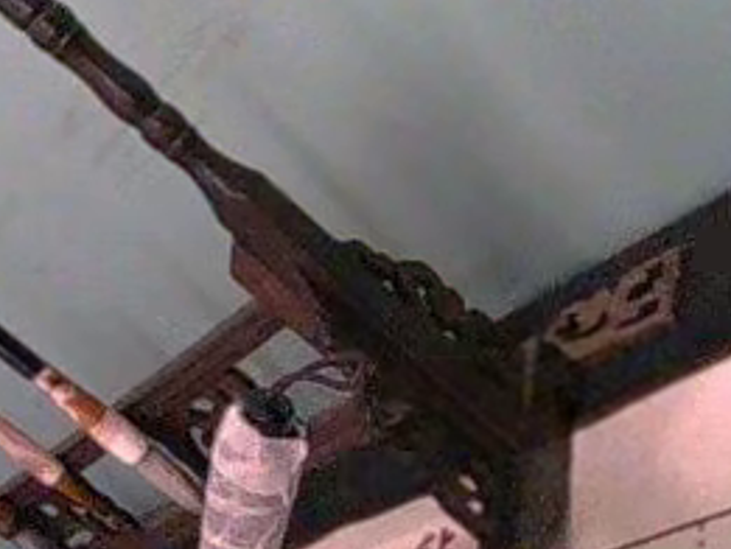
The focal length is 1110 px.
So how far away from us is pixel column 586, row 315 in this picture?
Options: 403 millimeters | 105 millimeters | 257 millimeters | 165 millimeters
403 millimeters
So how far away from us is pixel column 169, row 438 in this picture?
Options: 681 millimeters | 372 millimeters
372 millimeters
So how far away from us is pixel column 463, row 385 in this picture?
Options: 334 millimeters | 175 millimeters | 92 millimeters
334 millimeters
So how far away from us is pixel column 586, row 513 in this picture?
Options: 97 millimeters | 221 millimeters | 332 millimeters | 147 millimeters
332 millimeters
